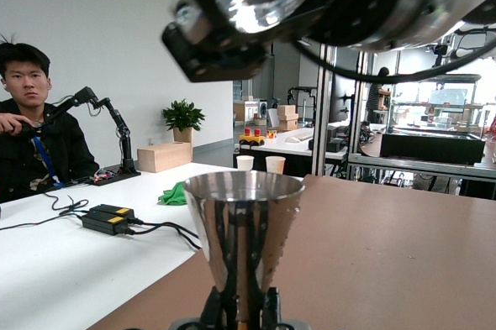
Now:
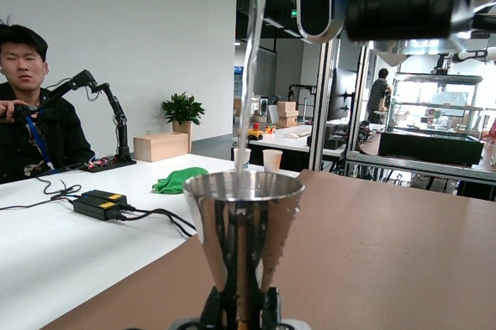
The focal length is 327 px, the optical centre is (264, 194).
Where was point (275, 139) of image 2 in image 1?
[276, 144]
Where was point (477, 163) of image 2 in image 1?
[479, 161]
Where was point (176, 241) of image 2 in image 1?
[185, 254]
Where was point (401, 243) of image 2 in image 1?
[407, 248]
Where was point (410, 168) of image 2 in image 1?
[412, 168]
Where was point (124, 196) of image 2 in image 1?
[131, 210]
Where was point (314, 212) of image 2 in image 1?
[319, 218]
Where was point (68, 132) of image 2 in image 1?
[72, 145]
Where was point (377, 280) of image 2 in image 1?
[384, 286]
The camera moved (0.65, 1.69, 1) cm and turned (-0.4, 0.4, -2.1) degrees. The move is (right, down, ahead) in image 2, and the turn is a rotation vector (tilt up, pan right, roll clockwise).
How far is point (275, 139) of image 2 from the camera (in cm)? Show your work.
In image 1: (276, 144)
Lens distortion: small
With the camera's turn undone = (276, 144) rotated by (0.4, -0.4, 2.1) degrees = (276, 142)
Shift in y = 142 - 139 = 3 px, too small to triangulate
Depth: about 207.3 cm
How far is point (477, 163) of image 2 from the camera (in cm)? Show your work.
In image 1: (479, 161)
Lens distortion: small
With the camera's turn undone = (479, 161) rotated by (0.4, -0.4, 2.1) degrees = (477, 167)
Shift in y = 167 - 163 = 4 px, too small to triangulate
Depth: about 161.0 cm
